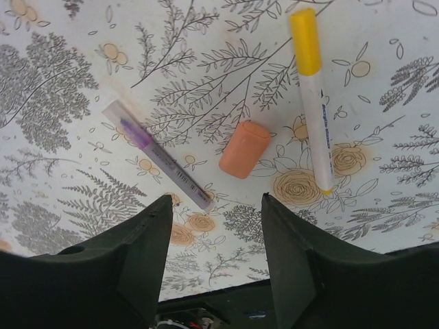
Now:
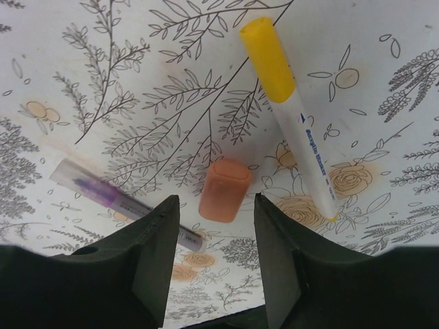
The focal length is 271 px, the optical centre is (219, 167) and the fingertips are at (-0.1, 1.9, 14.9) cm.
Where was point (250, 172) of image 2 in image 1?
[269, 137]
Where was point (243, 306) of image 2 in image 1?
[226, 283]
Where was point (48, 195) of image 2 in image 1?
[89, 132]
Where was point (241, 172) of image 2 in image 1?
[263, 132]
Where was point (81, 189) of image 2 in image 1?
[124, 128]
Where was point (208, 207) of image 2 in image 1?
[229, 160]
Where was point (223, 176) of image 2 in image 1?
[250, 132]
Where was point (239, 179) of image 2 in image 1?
[261, 137]
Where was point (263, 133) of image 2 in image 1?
[287, 104]
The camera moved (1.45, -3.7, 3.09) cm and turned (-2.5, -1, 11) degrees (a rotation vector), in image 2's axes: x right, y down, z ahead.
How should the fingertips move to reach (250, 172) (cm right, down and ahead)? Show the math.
Same point in image 1: (269, 137)
Lens distortion: small
Without the rotation = (269, 137) rotated by (2.5, 1, -11) degrees = (266, 115)
Parallax in y = 115 − 172 = -57 px
Pixels from centre = 115 − 167 = -52 px
Depth = (focal length × move down − pixels from centre × move ahead) / parallax = (271 × (-3.7) − (-52) × 3.09) / (-57) = (-1002.7 − (-160.68)) / (-57) = -842.02 / (-57) = 14.8 cm
Right of the camera = (x − centre x) × depth / focal length = (250 − 219) × 14.8 / 271 = 1.7 cm
Down from the camera = (y − centre y) × depth / focal length = (172 − 167) × 14.8 / 271 = 0.3 cm
Offset = (right, down, depth) − fingertips = (1.7, 0.3, 14.8) − (-0.1, 1.9, 14.9) = (1.8, -1.6, -0.1) cm
Between the fingers? maybe
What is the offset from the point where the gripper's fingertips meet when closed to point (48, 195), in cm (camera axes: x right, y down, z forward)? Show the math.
Same point in image 1: (89, 132)
Lens distortion: small
Without the rotation = (89, 132) rotated by (2.5, 1, -11) degrees = (89, 145)
Parallax in y = 145 − 195 = -50 px
Pixels from centre = 145 − 167 = -22 px
Depth = (focal length × move down − pixels from centre × move ahead) / parallax = (271 × (-3.7) − (-22) × 3.09) / (-50) = (-1002.7 − (-67.98)) / (-50) = -934.72 / (-50) = 18.7 cm
Right of the camera ≈ -12.0 cm
Down from the camera ≈ 1.9 cm
Offset = (right, down, depth) − fingertips = (-12.0, 1.9, 18.7) − (-0.1, 1.9, 14.9) = (-11.9, 0.0, 3.8) cm
Between the fingers? no
